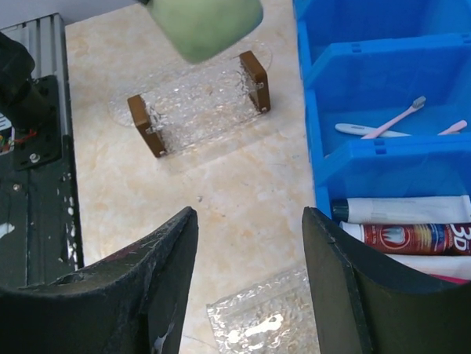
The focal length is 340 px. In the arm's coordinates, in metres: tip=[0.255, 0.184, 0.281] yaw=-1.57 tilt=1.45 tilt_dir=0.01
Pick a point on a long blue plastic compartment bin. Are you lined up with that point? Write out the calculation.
Long blue plastic compartment bin: at (400, 43)
Going straight down, the gripper lands at: (271, 319)
Offset right in the image ~ 0.170 m
Offset up in the image ~ 0.294 m
Image right, in the arm's axes = (cos(yaw), sin(yaw)) = (cos(-1.57), sin(-1.57)) = (0.001, -1.000)
Image up, in the arm's axes = (-sin(yaw), cos(yaw)) = (1.000, 0.001)
Move = offset right * image right + offset up * image up = 0.170 * (0.001, -1.000) + 0.294 * (1.000, 0.001) = (0.294, -0.170) m
Goal = tip + move = (0.255, 0.184) + (0.294, -0.170) = (0.549, 0.014) m
Length of the move = sqrt(0.294**2 + (-0.170)**2) = 0.340 m
Lined up (within 0.02 m)? 0.340 >= 0.02, so no
